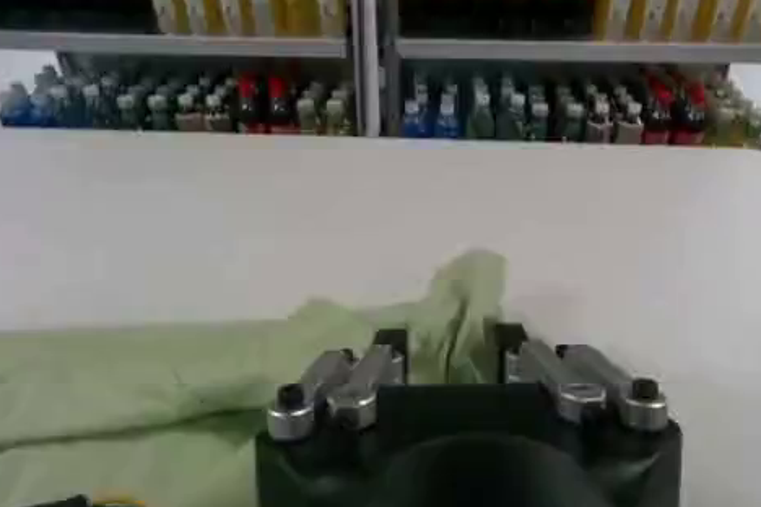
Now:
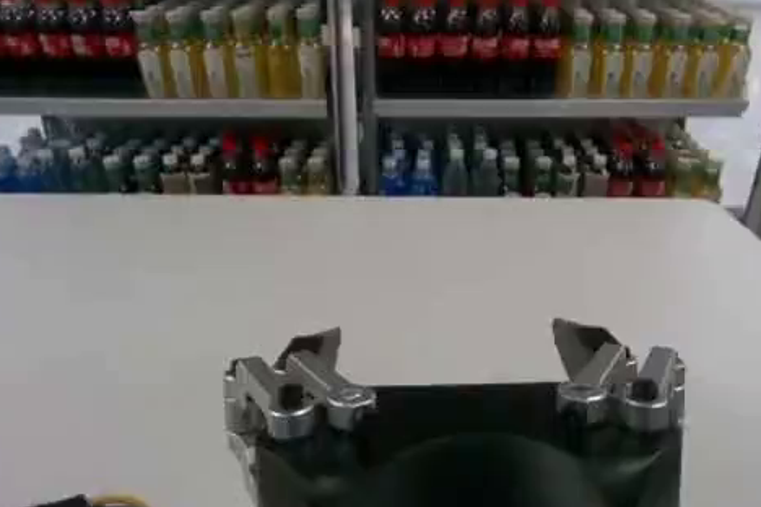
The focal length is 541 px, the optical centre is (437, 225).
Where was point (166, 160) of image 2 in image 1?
[181, 100]
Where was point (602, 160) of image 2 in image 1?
[636, 108]
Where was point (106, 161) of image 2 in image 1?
[121, 100]
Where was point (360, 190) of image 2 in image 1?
[380, 134]
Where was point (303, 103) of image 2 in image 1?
[322, 41]
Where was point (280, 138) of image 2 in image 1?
[299, 80]
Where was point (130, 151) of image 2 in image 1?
[145, 91]
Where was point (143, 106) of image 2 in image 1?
[156, 43]
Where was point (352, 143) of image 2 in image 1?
[372, 86]
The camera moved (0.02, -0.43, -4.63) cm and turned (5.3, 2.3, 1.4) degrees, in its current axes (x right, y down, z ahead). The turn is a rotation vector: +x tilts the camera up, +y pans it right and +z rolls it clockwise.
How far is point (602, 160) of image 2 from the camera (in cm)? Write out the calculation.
In image 1: (636, 108)
Lens distortion: small
Corrected for the turn = (636, 108) rotated by (-5.3, -2.3, -1.4) degrees = (607, 156)
Shift in x = 607 - 602 = 5 px, too small to triangulate
Depth ≈ 133.5 cm
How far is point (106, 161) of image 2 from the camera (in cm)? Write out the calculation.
In image 1: (121, 100)
Lens distortion: small
Corrected for the turn = (121, 100) rotated by (-5.3, -2.3, -1.4) degrees = (94, 157)
Shift in x = 94 - 106 = -12 px
Pixels from centre = 94 - 437 = -343 px
Depth = (focal length · move right - pixels from centre · move ahead) / shift = (541 · 0.02 - (-343) · (-4.63)) / (-12) = (10.82 - 1588.09) / (-12) = -1577.27 / (-12) = 131.4 cm
